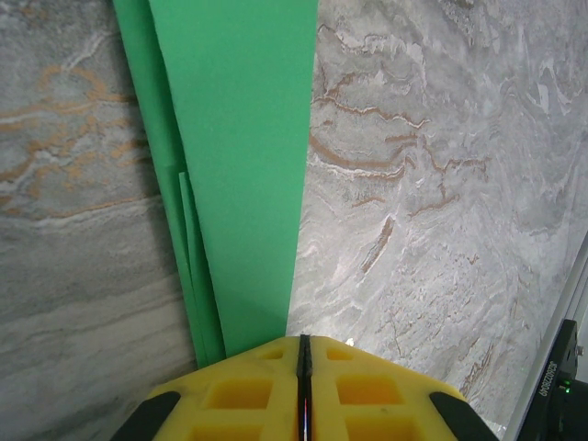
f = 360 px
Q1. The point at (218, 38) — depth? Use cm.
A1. Roughly 7 cm

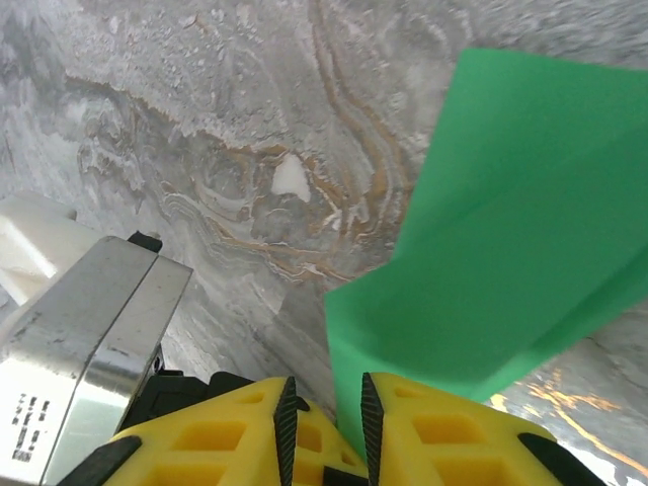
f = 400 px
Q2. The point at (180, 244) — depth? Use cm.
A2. Roughly 22 cm

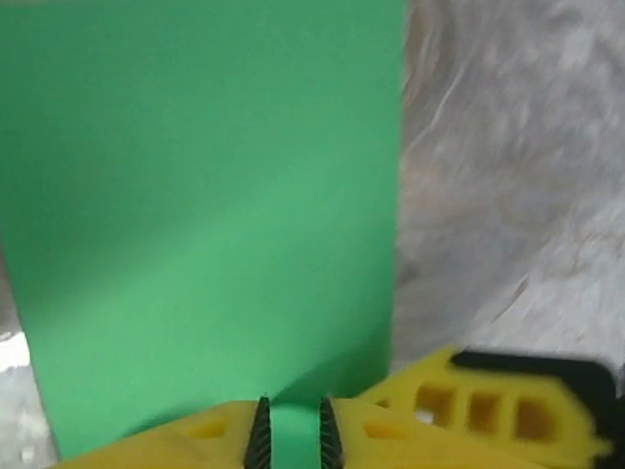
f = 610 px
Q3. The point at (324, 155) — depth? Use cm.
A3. Roughly 14 cm

